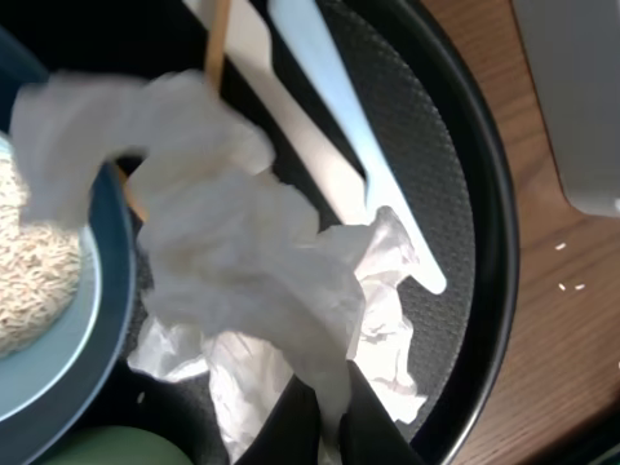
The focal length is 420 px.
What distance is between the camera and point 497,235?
223mm

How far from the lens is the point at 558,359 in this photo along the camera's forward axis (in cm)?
26.7

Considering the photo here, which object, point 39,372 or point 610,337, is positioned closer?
point 39,372

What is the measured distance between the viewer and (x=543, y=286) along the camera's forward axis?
0.254 meters

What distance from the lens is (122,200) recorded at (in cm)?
14.9

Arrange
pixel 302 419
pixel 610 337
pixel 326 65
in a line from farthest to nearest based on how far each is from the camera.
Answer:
pixel 610 337 > pixel 326 65 > pixel 302 419

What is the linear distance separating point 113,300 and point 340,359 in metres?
0.112

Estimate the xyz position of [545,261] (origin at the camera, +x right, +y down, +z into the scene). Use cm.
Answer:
(14.5, 1.8, 25.1)

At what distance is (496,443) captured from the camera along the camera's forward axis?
270 millimetres

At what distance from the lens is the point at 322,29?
19.0cm

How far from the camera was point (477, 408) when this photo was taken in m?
0.234

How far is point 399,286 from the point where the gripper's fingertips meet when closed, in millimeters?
143

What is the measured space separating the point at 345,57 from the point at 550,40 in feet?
0.342

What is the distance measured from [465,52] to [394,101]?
4.9 centimetres

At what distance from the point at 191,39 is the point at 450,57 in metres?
0.118

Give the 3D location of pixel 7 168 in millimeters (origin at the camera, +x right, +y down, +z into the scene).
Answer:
(-125, -26, 177)

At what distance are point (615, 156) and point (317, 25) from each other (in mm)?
159

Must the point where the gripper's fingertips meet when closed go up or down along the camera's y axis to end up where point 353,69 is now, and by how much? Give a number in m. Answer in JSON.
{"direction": "up", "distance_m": 0.113}

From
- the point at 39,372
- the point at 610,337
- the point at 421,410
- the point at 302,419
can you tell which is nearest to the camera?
the point at 302,419

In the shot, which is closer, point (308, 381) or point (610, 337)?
point (308, 381)

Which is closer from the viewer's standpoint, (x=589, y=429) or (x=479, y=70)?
(x=479, y=70)

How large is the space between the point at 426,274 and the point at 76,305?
17.1 centimetres

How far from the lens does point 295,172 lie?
0.206 m

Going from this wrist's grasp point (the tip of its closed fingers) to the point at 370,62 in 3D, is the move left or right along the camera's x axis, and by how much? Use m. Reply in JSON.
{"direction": "right", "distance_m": 0.026}

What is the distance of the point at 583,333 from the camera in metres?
0.267

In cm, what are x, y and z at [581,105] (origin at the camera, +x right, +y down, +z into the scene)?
(13.7, -6.4, 20.4)

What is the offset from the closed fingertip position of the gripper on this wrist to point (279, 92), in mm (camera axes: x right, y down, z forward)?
(-17, -99, 100)
